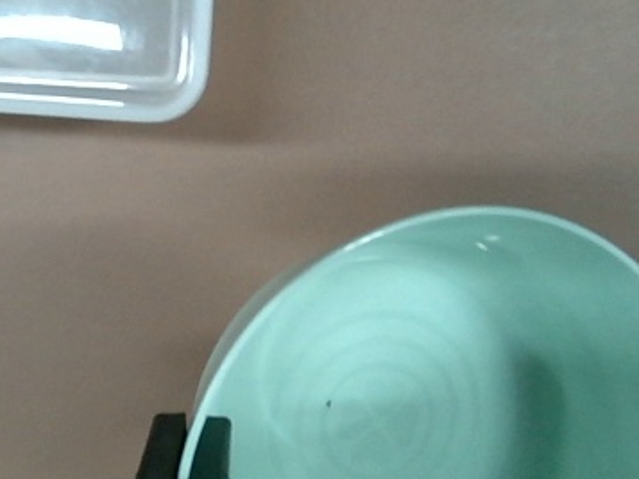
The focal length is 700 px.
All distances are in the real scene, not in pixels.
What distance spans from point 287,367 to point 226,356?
0.049 metres

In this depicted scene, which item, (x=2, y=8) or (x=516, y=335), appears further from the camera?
(x=2, y=8)

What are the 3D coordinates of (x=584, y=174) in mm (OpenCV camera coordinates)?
(111, -28, 307)

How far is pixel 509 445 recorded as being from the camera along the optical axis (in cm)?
19.3

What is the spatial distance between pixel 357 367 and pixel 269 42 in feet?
0.487

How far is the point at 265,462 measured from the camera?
0.185m

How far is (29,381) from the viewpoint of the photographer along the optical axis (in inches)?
11.33

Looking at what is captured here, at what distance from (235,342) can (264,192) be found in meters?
0.157

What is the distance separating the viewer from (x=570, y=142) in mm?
304

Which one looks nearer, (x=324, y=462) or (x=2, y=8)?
(x=324, y=462)

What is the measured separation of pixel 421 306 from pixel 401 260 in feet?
0.046

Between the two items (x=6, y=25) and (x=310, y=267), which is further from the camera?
(x=6, y=25)

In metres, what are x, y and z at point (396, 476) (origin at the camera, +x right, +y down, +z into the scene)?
(0.020, 0.064, 0.194)

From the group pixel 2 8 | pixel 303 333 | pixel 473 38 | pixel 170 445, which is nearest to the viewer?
pixel 170 445

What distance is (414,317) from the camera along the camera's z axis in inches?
7.39

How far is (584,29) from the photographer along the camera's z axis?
0.973ft

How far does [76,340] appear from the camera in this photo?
288mm

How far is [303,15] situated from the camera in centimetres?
27.9

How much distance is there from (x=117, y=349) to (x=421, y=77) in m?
0.171

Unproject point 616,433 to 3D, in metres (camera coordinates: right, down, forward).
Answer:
(0.069, 0.046, 0.174)

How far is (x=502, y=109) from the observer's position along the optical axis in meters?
0.297

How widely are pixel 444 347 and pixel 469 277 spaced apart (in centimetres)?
2.1

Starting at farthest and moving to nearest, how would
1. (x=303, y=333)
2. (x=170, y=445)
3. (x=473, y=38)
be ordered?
(x=473, y=38) → (x=303, y=333) → (x=170, y=445)
